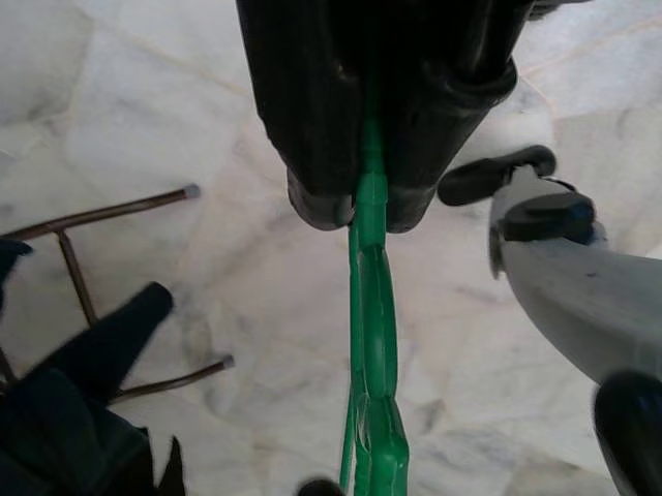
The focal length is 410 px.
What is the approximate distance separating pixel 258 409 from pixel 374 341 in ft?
3.23

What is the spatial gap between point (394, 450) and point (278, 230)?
0.73 meters

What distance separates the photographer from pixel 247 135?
72.5 cm

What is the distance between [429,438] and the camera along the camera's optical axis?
0.95 m

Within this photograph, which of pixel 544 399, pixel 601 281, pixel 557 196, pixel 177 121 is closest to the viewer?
pixel 601 281

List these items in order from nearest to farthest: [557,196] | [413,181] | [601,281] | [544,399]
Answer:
[413,181], [601,281], [557,196], [544,399]

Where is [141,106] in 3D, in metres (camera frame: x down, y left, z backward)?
(-0.266, 0.335, -0.730)

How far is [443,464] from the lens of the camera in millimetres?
975

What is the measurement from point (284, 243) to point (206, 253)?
0.536ft

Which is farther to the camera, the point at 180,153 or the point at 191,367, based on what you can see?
the point at 191,367

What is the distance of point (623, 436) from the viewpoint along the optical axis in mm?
148

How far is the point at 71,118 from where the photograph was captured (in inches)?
29.74

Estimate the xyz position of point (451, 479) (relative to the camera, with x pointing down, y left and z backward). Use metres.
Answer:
(0.540, -0.293, -0.992)

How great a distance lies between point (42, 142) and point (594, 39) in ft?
3.16

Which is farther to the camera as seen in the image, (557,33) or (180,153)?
(180,153)

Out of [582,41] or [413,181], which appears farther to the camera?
[582,41]

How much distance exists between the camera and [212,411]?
995mm

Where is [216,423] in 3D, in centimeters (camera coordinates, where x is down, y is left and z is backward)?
(40.6, 27.6, -100.5)

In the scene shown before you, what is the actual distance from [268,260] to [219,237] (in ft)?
0.34

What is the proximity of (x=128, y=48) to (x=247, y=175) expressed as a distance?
0.29 m

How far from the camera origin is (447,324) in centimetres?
81.7

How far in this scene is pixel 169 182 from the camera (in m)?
0.78

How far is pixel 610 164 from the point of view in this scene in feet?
2.22
